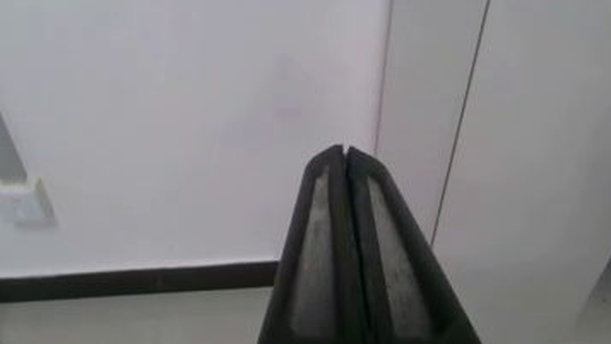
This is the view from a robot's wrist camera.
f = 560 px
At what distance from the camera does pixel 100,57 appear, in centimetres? approximately 64.6 centimetres
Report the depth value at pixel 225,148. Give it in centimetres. approximately 74.6 centimetres
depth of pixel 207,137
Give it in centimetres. approximately 73.3 centimetres
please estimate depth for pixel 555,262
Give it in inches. approximately 24.2 inches
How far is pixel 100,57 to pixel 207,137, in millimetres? approximately 165 millimetres
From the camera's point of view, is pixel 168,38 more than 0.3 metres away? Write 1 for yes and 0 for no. 1
